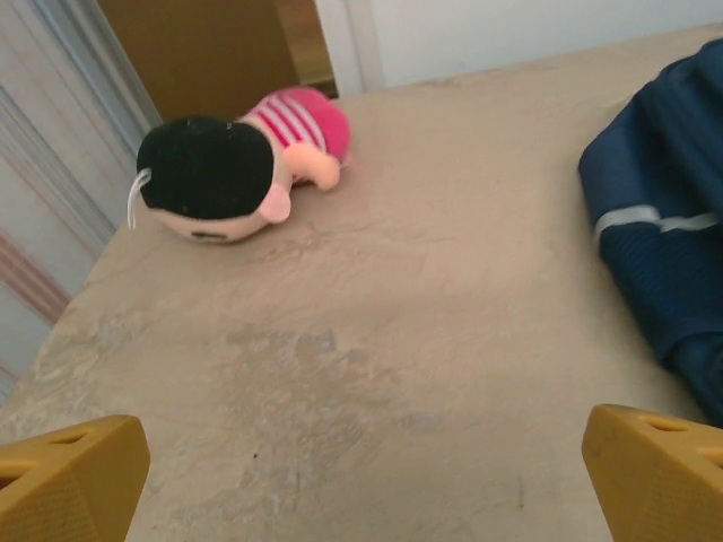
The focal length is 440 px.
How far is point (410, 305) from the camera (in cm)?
27.2
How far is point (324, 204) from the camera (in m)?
0.37
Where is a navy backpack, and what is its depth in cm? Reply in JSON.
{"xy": [667, 225], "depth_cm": 22.7}
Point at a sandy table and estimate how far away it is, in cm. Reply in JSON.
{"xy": [373, 363], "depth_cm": 24.9}
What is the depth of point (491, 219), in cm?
31.0
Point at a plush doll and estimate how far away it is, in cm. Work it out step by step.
Pixel: (232, 171)
Edges: (223, 120), (255, 232)
Apparent size = √((255 - 223)² + (232 - 120)²) = 116 px
Actual size ≈ 8.4 cm
Depth = focal length × actual size / apparent size = 440 × 8.4 / 116 = 31.9 cm
